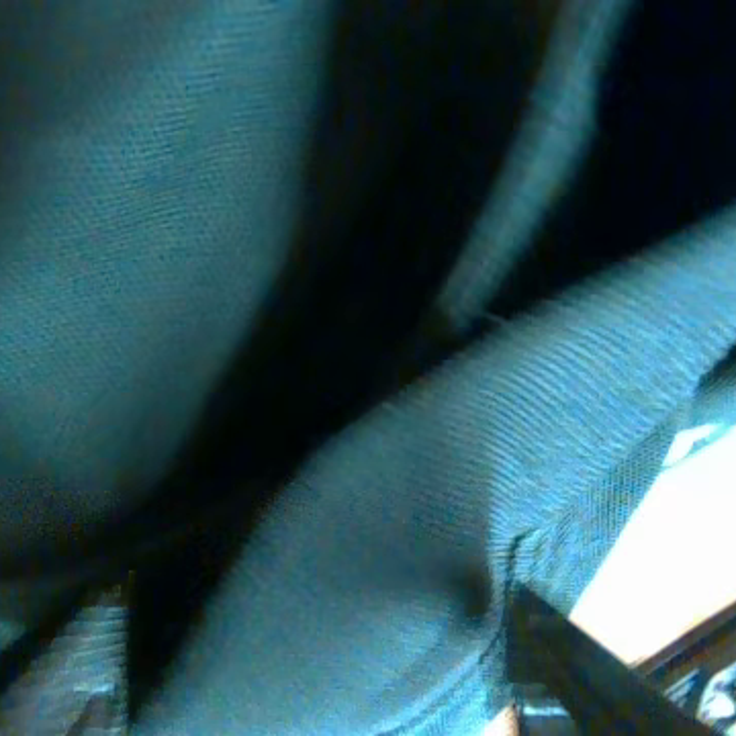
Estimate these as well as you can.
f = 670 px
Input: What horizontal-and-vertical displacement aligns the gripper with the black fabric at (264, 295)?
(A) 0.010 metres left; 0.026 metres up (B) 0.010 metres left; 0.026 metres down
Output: A
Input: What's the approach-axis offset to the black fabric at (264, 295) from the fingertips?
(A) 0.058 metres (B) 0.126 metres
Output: A
